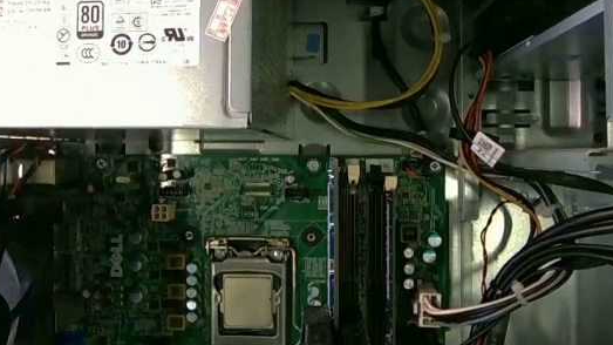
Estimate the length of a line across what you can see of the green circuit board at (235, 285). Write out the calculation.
Real size ~ 15.7 cm
Edge pixels: (74, 287), (327, 284)
Apparent size = sqrt((327 - 74)**2 + (287 - 284)**2) = 253 px
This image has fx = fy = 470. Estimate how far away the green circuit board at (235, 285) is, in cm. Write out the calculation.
Depth = focal length * real size / apparent size = 470 * 15.7 / 253 = 29.2 cm
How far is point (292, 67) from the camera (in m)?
0.293
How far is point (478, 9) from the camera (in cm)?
27.0
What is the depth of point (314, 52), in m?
0.293
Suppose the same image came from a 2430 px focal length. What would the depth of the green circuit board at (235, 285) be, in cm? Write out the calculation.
Depth = focal length * real size / apparent size = 2430 * 15.7 / 253 = 150.8 cm
